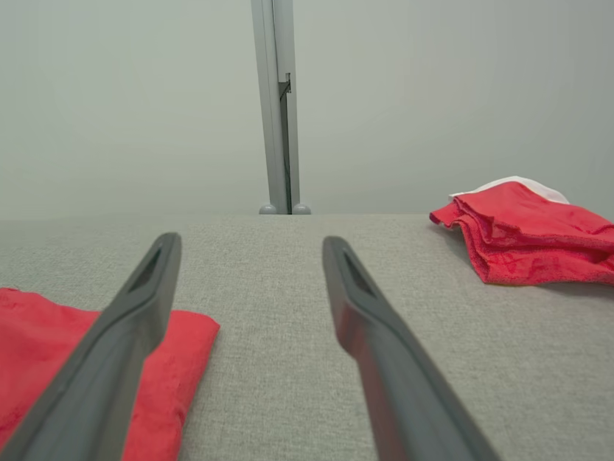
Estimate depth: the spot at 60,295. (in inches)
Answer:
12.4
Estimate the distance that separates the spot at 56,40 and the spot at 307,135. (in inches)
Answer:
21.0
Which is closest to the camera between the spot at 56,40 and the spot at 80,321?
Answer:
spot at 80,321
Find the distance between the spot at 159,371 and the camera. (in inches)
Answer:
8.2
